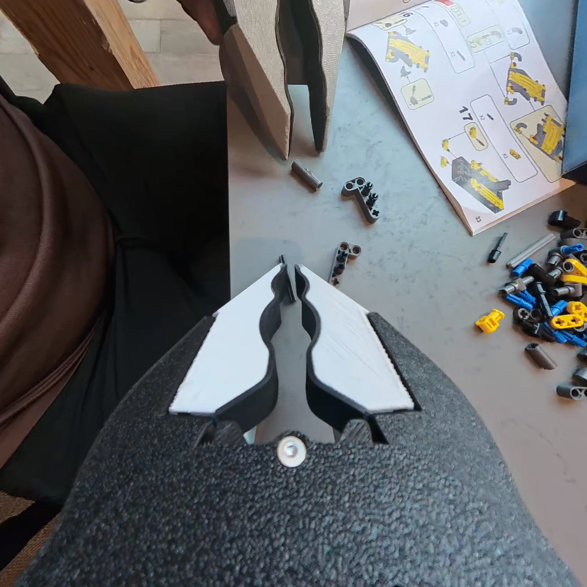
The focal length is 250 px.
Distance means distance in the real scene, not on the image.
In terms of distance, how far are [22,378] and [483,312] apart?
343 mm

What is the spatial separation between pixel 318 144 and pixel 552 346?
20.5 cm

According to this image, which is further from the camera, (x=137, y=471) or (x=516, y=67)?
(x=516, y=67)

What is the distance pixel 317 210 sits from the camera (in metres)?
0.170

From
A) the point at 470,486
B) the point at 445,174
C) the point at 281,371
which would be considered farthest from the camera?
the point at 445,174

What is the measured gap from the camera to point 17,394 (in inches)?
7.86

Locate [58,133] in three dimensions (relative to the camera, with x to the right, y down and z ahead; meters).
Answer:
(-0.261, -0.178, 0.275)

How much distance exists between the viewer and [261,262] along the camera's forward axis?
0.535 ft

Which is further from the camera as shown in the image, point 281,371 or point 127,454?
point 281,371

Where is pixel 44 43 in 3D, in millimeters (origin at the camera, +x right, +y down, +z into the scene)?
(-591, -592, 586)

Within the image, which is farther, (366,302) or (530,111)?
(530,111)

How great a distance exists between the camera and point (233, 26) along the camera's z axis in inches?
4.60

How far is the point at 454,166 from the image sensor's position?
0.177m

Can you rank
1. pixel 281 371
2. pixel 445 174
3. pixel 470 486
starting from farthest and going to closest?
pixel 445 174, pixel 281 371, pixel 470 486

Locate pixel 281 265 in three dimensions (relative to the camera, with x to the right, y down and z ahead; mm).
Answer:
(-7, -16, 140)

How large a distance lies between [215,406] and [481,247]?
0.193 meters

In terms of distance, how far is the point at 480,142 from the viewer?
0.181 meters

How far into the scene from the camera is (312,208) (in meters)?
0.170

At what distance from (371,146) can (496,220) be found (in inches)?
4.03

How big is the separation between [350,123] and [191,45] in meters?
1.252

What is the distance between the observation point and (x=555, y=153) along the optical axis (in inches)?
7.17

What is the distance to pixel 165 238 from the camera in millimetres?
304

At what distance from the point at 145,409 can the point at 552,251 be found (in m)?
0.246
